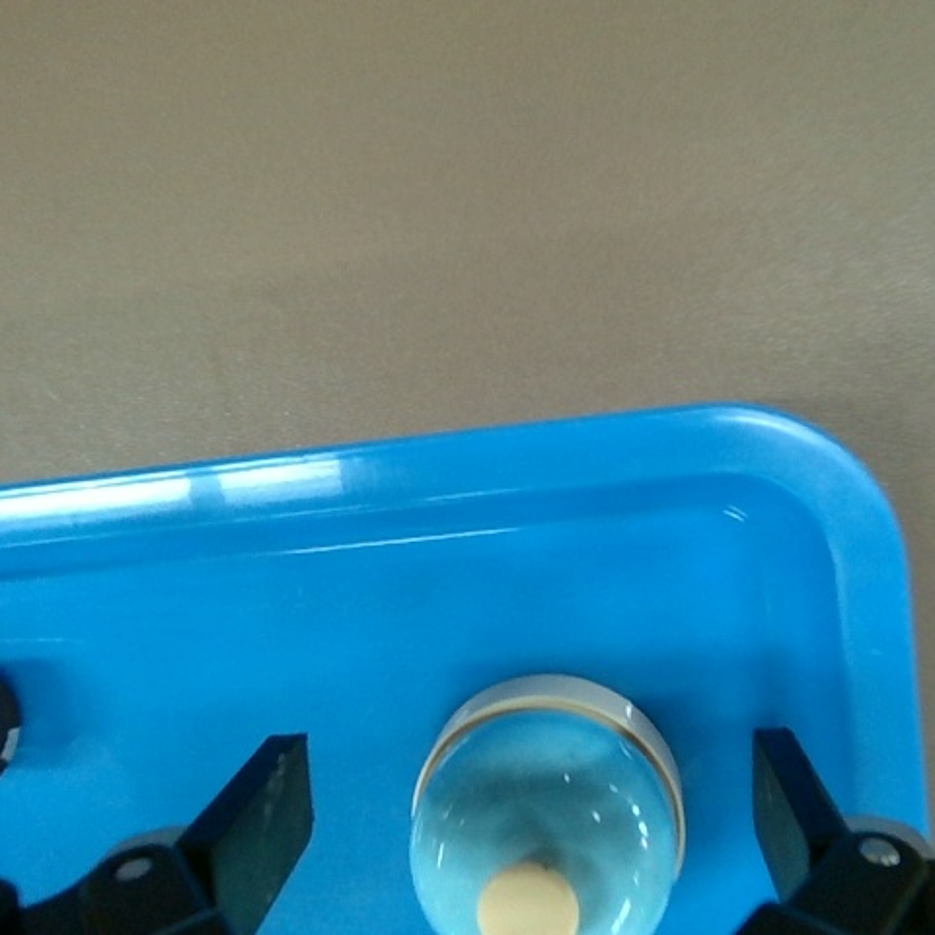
Relative to where the gripper currently aims, the tray at (700, 560) lies 3.9 centimetres right and 3.7 centimetres up.
Seen from the camera, the tray at (700, 560) lies at a depth of 17.9 centimetres.
